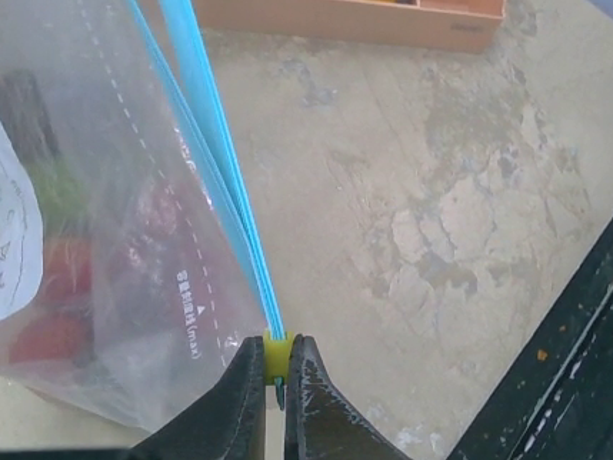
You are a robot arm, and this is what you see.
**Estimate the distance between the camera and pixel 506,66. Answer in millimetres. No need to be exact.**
Estimated at 532mm.

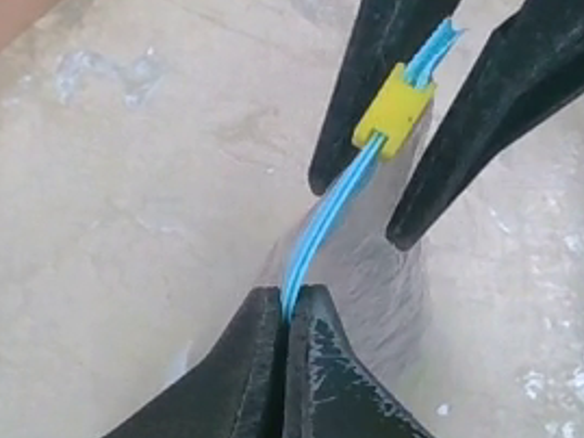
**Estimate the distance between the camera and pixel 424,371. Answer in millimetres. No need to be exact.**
Estimated at 401mm.

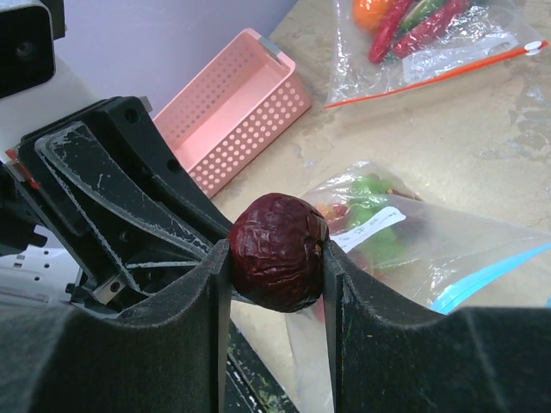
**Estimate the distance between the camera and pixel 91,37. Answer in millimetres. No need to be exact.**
Estimated at 586mm.

